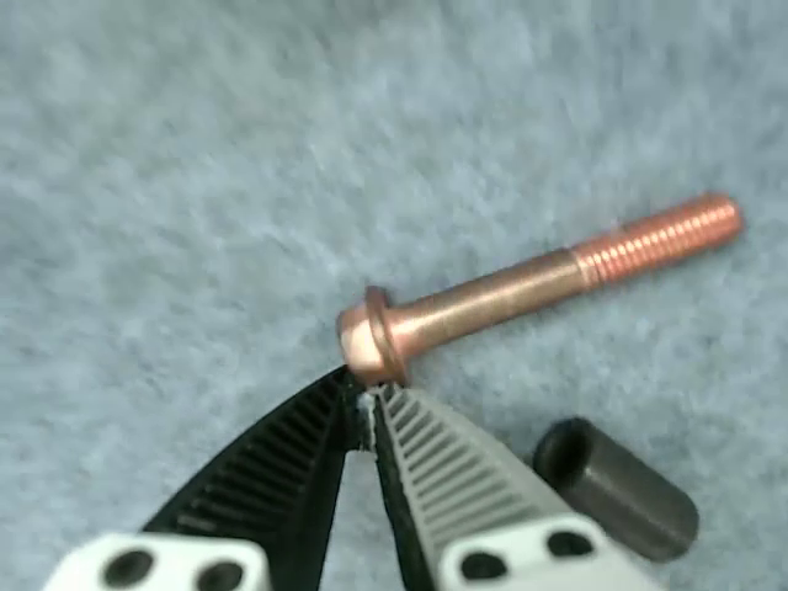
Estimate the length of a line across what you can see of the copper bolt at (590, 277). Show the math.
Physical size ≈ 7.6 cm
Opposite edges: (342, 346), (728, 240)
Apparent size = √((728 - 342)² + (346 - 240)²) = 400 px
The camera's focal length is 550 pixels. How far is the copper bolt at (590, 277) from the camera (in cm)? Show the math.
Depth = focal length · physical size / apparent size = 550 · 7.6 / 400 = 10.4 cm
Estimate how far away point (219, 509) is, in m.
0.086
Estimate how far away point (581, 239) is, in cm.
10.7
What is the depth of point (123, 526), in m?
0.142
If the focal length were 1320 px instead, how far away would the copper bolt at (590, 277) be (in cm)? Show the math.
Depth = focal length · physical size / apparent size = 1320 · 7.6 / 400 = 25.1 cm
